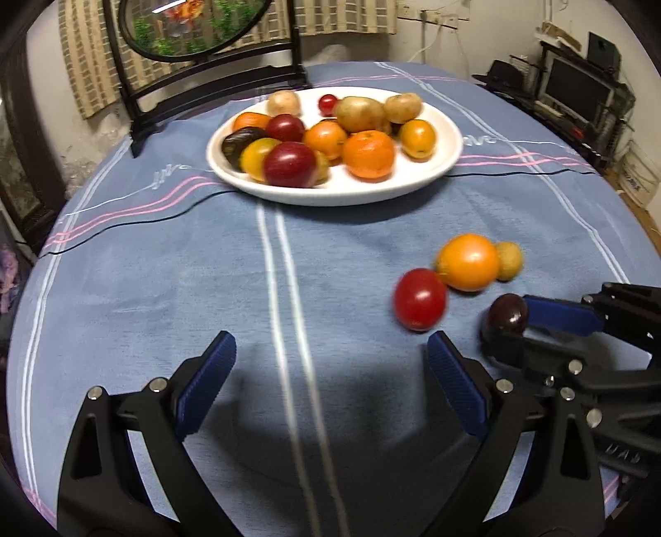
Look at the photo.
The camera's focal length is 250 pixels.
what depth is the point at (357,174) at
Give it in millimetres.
about 196 millimetres
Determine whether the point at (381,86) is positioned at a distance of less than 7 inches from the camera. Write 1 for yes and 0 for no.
0
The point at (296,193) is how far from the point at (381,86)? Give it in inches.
about 14.4 inches
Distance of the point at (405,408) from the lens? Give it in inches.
about 4.2 inches
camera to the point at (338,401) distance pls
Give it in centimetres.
about 11.1 centimetres
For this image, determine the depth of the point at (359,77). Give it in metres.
about 0.416 metres
